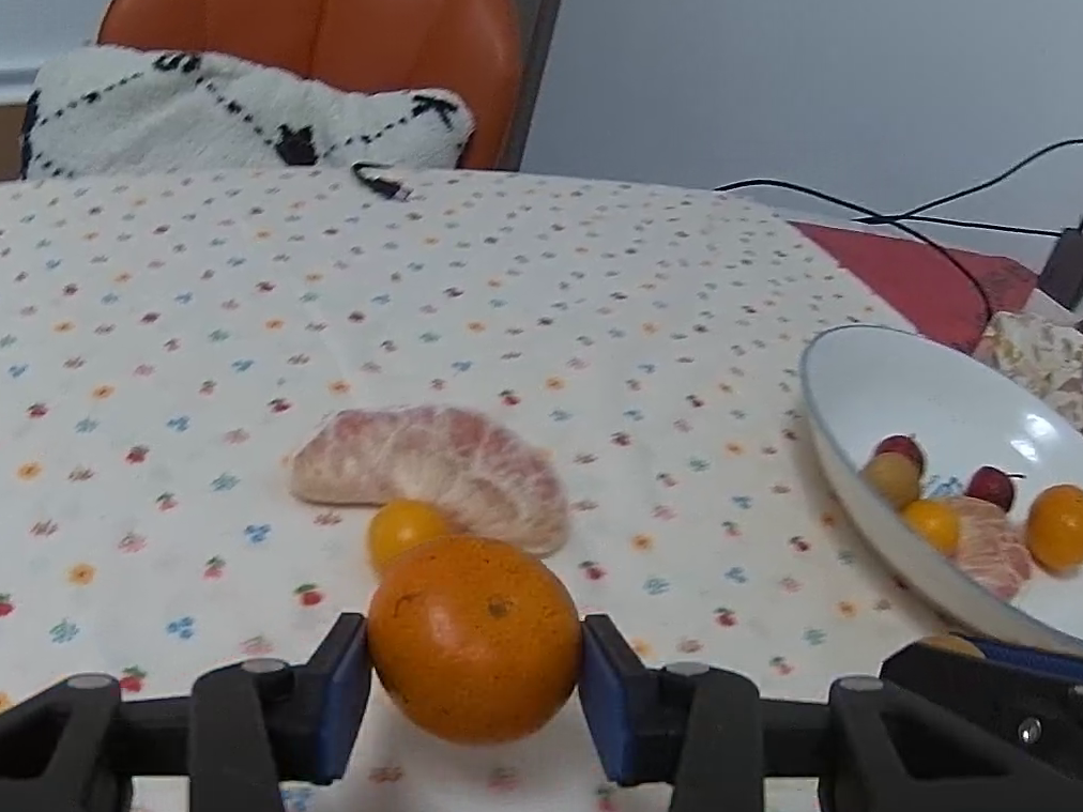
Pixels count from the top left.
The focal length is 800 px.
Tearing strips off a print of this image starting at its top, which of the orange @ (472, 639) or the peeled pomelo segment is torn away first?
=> the peeled pomelo segment
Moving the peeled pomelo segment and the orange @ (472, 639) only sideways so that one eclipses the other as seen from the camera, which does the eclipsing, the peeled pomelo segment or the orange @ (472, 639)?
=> the orange
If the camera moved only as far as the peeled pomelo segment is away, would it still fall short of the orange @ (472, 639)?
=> no
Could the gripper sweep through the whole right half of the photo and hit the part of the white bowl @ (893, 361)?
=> yes
